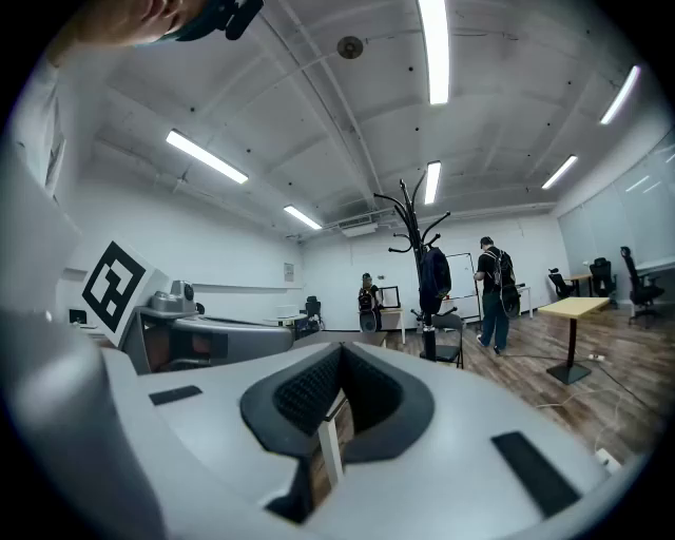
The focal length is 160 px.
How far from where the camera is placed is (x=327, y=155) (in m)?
2.449

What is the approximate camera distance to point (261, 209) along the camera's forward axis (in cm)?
350.3

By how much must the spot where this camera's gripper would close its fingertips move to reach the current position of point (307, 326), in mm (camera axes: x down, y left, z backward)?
(1647, 925, -4256)

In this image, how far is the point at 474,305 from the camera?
3.002 m

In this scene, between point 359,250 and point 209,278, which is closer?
point 209,278

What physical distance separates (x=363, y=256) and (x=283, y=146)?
3.315 metres

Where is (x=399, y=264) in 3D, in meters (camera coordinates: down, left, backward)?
(-0.083, -1.567, -4.056)

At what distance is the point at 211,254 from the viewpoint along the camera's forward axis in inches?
105.10

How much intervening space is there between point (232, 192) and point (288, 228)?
204.0 centimetres

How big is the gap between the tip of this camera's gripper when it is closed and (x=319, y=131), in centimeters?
282.1

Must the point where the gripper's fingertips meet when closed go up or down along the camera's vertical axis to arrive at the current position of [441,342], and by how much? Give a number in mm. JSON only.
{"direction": "down", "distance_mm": 1478}

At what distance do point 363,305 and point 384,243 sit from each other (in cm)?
216.2

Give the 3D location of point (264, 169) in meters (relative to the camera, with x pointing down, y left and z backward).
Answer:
(-1.788, 1.378, -2.471)

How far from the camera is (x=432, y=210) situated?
3689 millimetres

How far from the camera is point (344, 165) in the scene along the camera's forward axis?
269.0 cm

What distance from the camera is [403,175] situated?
315.1 cm

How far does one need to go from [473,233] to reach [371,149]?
3243mm

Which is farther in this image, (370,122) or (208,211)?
(208,211)

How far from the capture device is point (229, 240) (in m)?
3.066

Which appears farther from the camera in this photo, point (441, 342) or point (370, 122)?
point (441, 342)

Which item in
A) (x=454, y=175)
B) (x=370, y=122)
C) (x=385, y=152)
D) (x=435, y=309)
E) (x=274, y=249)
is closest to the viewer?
(x=435, y=309)

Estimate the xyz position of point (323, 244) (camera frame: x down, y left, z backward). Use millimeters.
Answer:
(-763, 547, -5168)

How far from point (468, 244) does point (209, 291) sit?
19.571 feet

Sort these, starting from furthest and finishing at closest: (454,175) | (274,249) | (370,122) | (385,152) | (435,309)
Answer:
1. (274,249)
2. (454,175)
3. (385,152)
4. (370,122)
5. (435,309)

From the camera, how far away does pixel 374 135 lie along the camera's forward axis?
2.164 meters

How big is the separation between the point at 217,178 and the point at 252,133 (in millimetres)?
1131

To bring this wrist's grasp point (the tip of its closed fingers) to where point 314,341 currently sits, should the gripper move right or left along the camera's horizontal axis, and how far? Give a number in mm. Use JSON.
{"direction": "left", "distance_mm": 233}
